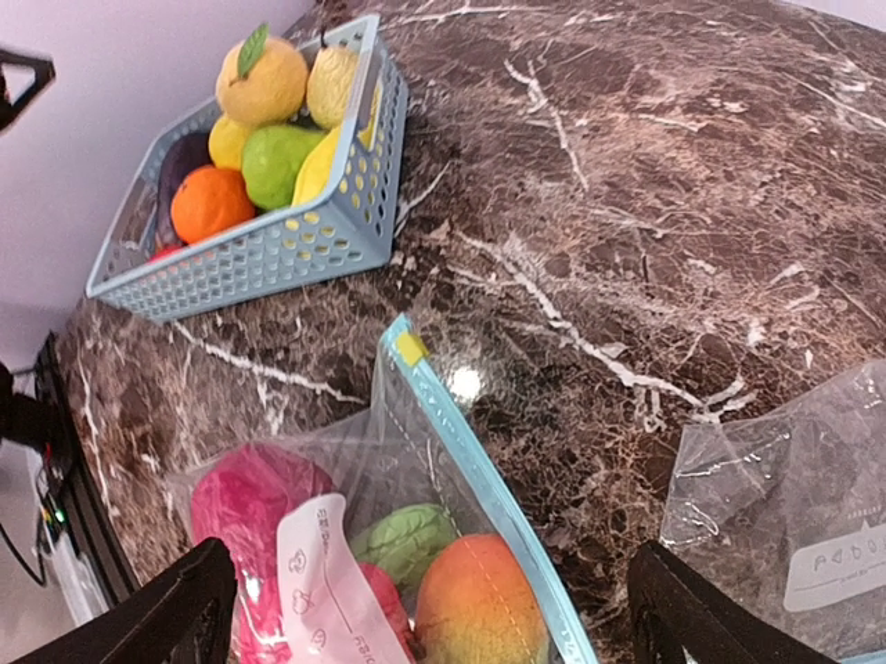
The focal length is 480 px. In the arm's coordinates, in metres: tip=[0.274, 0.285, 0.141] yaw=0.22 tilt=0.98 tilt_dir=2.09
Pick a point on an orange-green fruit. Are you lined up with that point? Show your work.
Orange-green fruit: pixel (503, 628)
Where the gripper would land if lowered vertically: (525, 562)
Gap right in the picture ≈ -0.005 m
Gap up in the picture ≈ -0.024 m
Picture right, in the arm's axes = (cos(yaw), sin(yaw)) = (cos(0.22), sin(0.22)) = (0.976, 0.218)
Picture up, in the arm's axes = (-sin(yaw), cos(yaw)) = (-0.218, 0.976)
Move = gap right × picture right + gap up × picture up = -0.005 × (0.976, 0.218) + (-0.024) × (-0.218, 0.976) = (0.000, -0.025) m
Goal = tip + move = (0.274, 0.285) + (0.000, -0.025) = (0.274, 0.260) m
Length of the move = √(0.000² + (-0.025)²) = 0.025 m
Lined up (within 0.02 m)? 0.025 ≥ 0.02, so no
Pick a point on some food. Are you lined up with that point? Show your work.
Food: pixel (278, 148)
Where the gripper would land if lowered vertically: (525, 562)
Gap right in the picture ≈ -0.153 m
Gap up in the picture ≈ 0.275 m
Picture right, in the arm's axes = (cos(yaw), sin(yaw)) = (cos(0.22), sin(0.22)) = (0.976, 0.218)
Picture up, in the arm's axes = (-sin(yaw), cos(yaw)) = (-0.218, 0.976)
Move = gap right × picture right + gap up × picture up = -0.153 × (0.976, 0.218) + 0.275 × (-0.218, 0.976) = (-0.209, 0.235) m
Goal = tip + move = (0.274, 0.285) + (-0.209, 0.235) = (0.065, 0.520) m
Length of the move = √((-0.209)² + 0.235²) = 0.314 m
Lined up (within 0.02 m)? 0.314 ≥ 0.02, so no
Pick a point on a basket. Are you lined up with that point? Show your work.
Basket: pixel (334, 235)
Where the gripper would land if lowered vertically: (525, 562)
Gap right in the picture ≈ -0.098 m
Gap up in the picture ≈ 0.180 m
Picture right, in the arm's axes = (cos(yaw), sin(yaw)) = (cos(0.22), sin(0.22)) = (0.976, 0.218)
Picture up, in the arm's axes = (-sin(yaw), cos(yaw)) = (-0.218, 0.976)
Move = gap right × picture right + gap up × picture up = -0.098 × (0.976, 0.218) + 0.180 × (-0.218, 0.976) = (-0.135, 0.154) m
Goal = tip + move = (0.274, 0.285) + (-0.135, 0.154) = (0.139, 0.439) m
Length of the move = √((-0.135)² + 0.154²) = 0.205 m
Lined up (within 0.02 m)? 0.205 ≥ 0.02, so no
